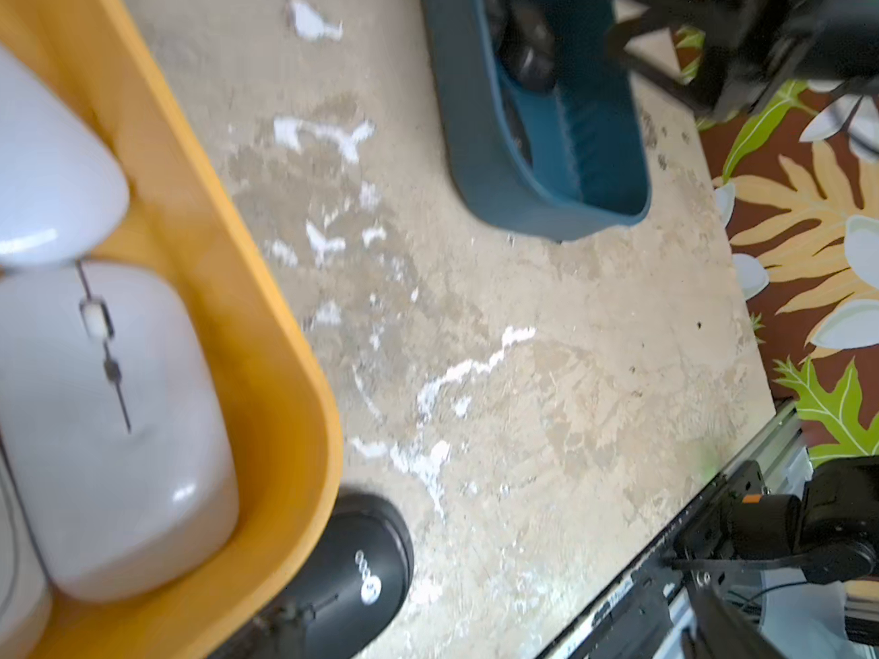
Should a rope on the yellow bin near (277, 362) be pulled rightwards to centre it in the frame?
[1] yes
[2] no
1
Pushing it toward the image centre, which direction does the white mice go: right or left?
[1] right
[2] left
1
